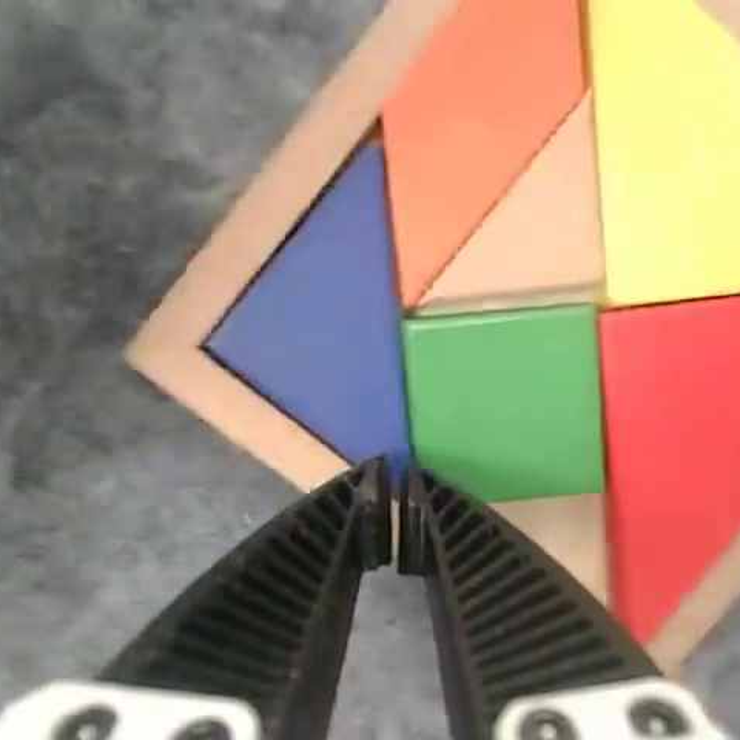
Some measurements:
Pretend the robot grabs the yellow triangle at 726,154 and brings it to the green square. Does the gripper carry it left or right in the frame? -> left
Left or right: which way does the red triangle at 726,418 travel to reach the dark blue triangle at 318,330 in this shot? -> left
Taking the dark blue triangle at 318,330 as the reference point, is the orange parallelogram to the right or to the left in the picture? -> right
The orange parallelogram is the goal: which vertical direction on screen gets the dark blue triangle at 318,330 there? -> up
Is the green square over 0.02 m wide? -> Yes.
